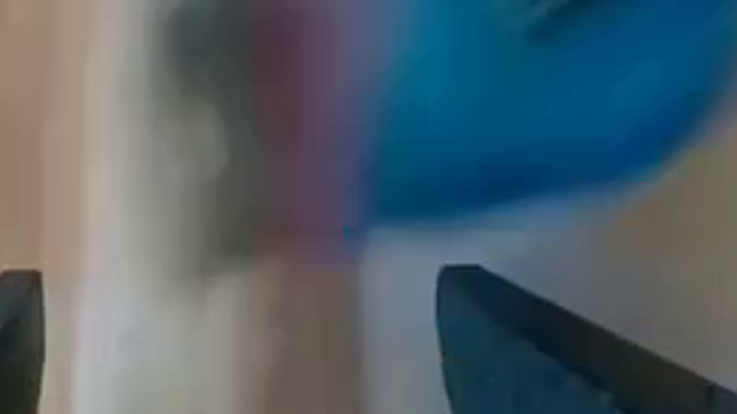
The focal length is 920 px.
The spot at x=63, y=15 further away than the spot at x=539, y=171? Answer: yes
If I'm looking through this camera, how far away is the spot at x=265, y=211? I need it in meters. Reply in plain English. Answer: Depth: 0.131 m.
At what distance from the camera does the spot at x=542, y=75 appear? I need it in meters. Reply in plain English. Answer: Roughly 0.125 m from the viewpoint.
